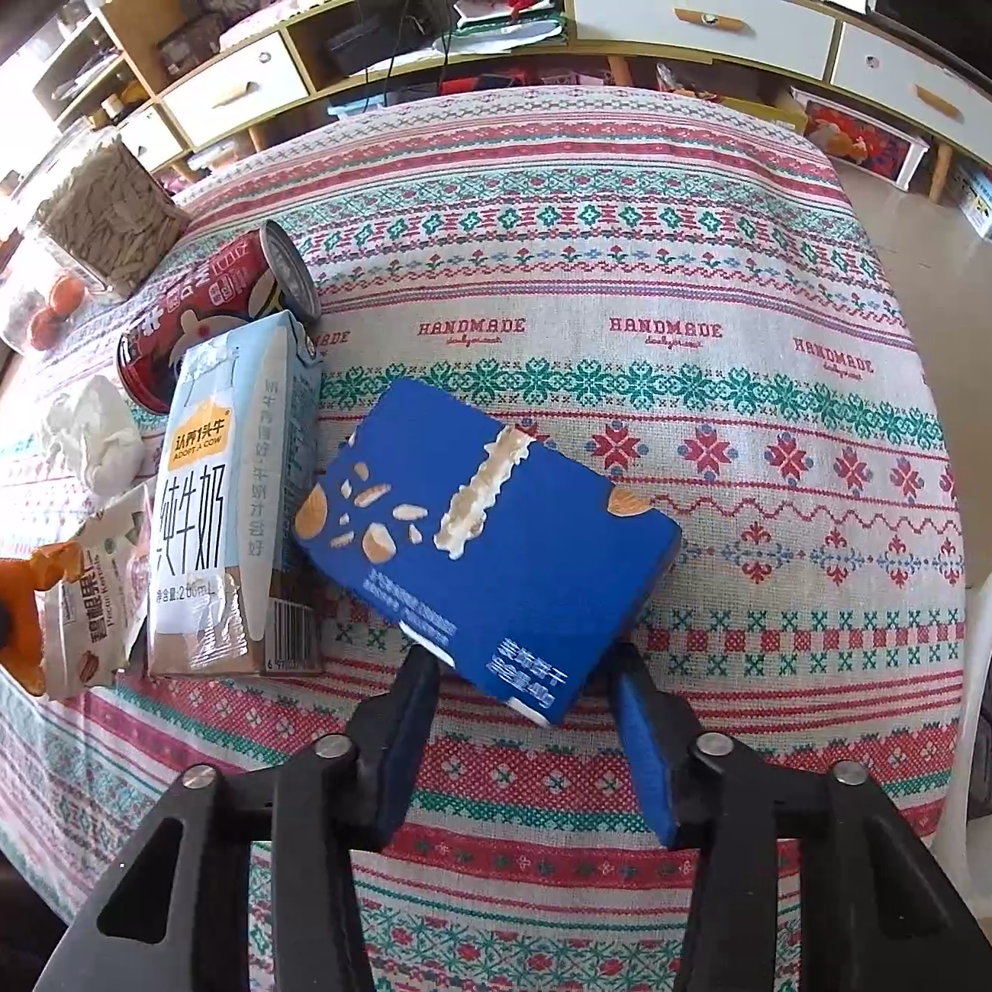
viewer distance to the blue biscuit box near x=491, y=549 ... 11 cm
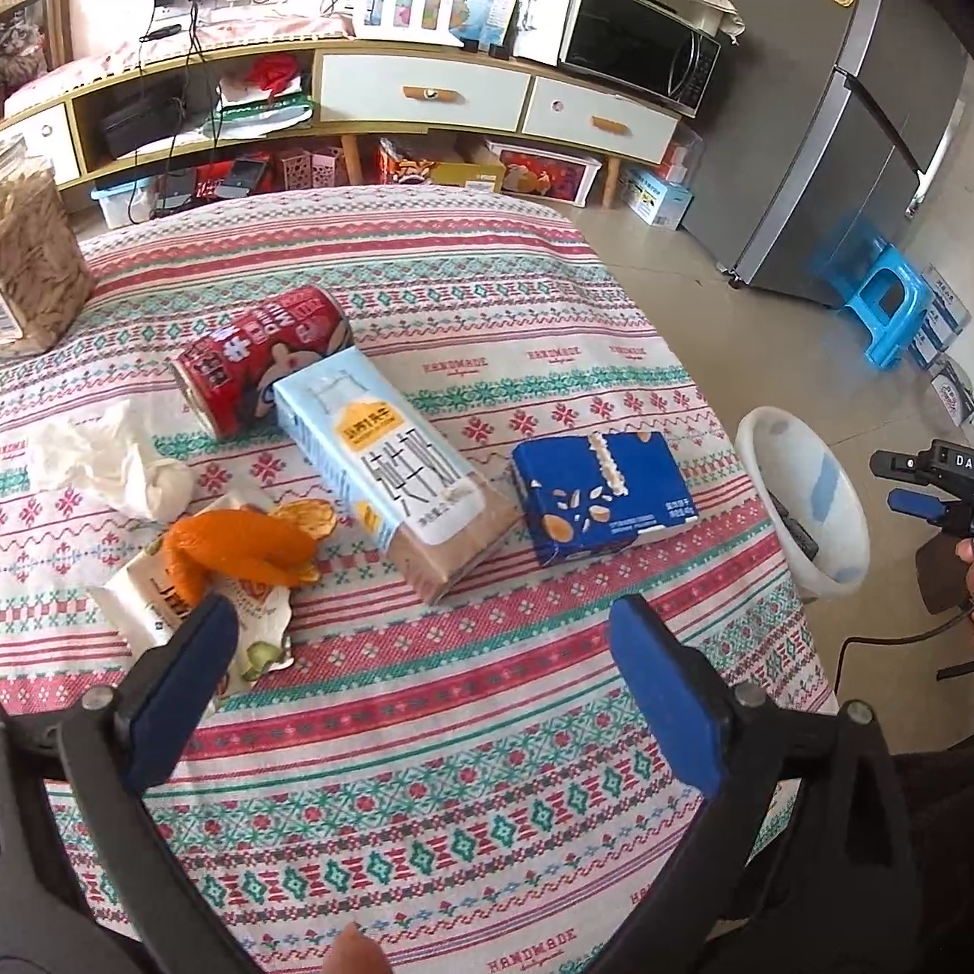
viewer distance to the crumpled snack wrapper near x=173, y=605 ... 17 cm
